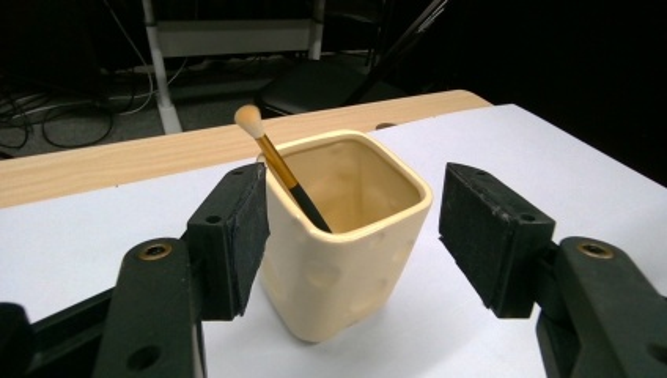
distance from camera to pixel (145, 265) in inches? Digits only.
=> 2.6
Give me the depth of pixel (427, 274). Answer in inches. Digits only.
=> 11.1
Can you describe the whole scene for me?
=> A cream-colored, square-shaped cup with a brush leaning inside it stands on a white surface over a light wooden table. Two black gripper fingers are positioned on either side of the cup. Behind the table, the background is dark, with some cables on the floor and a pale metal frame.
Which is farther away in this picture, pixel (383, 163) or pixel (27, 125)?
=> pixel (27, 125)
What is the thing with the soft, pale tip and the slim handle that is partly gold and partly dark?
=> It is a makeup brush.
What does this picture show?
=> It shows a robot gripper with its black fingers open around a cream-colored cup that holds a brush.
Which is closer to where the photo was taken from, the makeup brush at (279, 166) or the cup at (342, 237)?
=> cup
